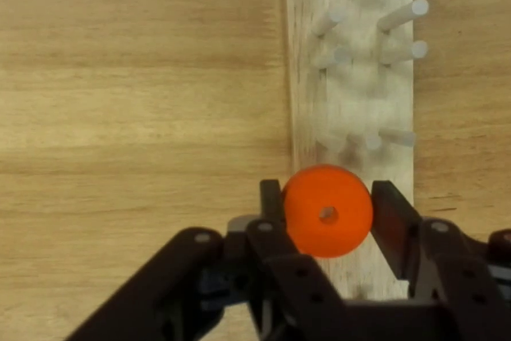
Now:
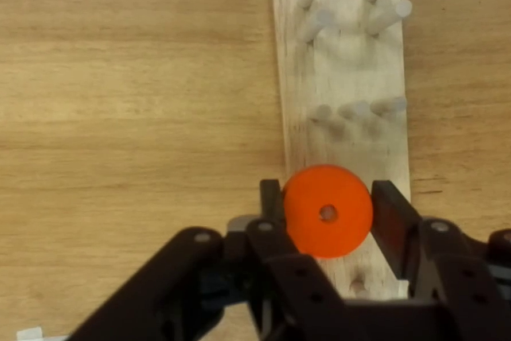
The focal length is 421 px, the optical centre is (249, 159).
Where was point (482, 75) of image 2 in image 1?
[496, 96]
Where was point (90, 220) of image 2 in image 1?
[114, 242]
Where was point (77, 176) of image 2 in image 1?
[100, 200]
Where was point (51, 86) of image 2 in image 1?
[73, 112]
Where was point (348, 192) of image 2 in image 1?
moved
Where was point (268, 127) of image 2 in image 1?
[288, 150]
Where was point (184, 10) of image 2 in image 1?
[204, 35]
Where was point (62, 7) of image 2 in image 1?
[82, 33]
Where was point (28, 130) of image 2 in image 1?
[51, 156]
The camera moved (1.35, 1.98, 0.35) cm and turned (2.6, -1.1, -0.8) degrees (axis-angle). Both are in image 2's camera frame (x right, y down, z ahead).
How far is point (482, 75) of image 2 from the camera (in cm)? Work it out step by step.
In image 1: (496, 96)
Lens distortion: small
Without the rotation = (496, 96) rotated by (-2.6, 1.1, 0.8) degrees = (506, 118)
Shift in y = 118 − 75 = 43 px
Pixels from centre = 118 − 159 = -41 px
Depth = (focal length × move down − pixels from centre × move ahead) ÷ shift = (421 × 1.98 − (-41) × 0.35) ÷ 43 = (833.58 − (-14.35)) ÷ 43 = 847.93 ÷ 43 = 19.7 cm
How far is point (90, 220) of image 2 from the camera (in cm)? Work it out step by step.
In image 1: (114, 242)
Lens distortion: small
Without the rotation = (114, 242) rotated by (-2.6, 1.1, 0.8) degrees = (120, 260)
Shift in y = 260 − 220 = 40 px
Pixels from centre = 260 − 159 = 101 px
Depth = (focal length × move down − pixels from centre × move ahead) ÷ shift = (421 × 1.98 − 101 × 0.35) ÷ 40 = (833.58 − 35.35) ÷ 40 = 798.23 ÷ 40 = 20.0 cm
